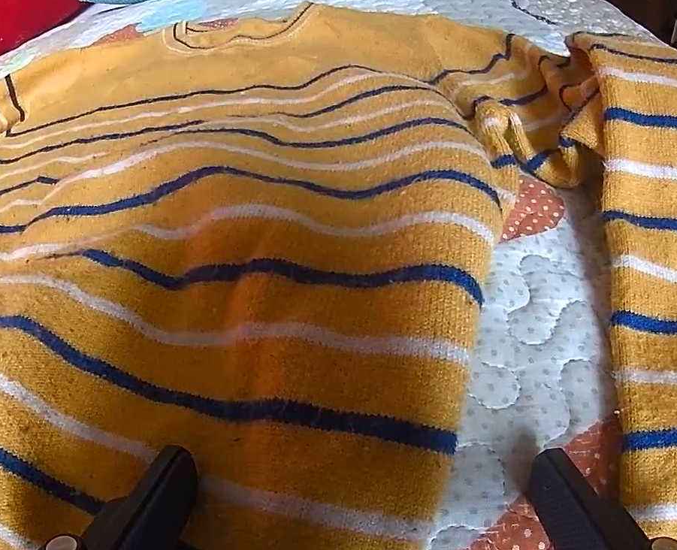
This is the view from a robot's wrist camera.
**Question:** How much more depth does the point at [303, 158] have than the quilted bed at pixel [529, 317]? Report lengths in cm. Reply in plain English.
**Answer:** Seen from the camera, the point at [303, 158] lies further off than the quilted bed at pixel [529, 317] by about 4.5 centimetres.

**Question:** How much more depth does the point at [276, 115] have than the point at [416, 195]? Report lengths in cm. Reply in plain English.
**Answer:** Seen from the camera, the point at [276, 115] lies further off than the point at [416, 195] by about 7.8 centimetres.

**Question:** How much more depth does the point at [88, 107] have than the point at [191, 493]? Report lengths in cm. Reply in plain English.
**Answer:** Seen from the camera, the point at [88, 107] lies further off than the point at [191, 493] by about 20.3 centimetres.

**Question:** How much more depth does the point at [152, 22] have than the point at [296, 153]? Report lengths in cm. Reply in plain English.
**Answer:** Seen from the camera, the point at [152, 22] lies further off than the point at [296, 153] by about 28.8 centimetres.

